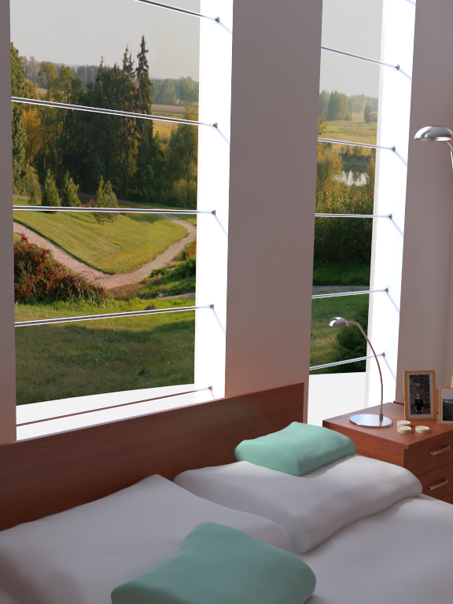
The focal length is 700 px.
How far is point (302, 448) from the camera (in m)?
2.293
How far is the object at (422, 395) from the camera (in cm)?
269.3
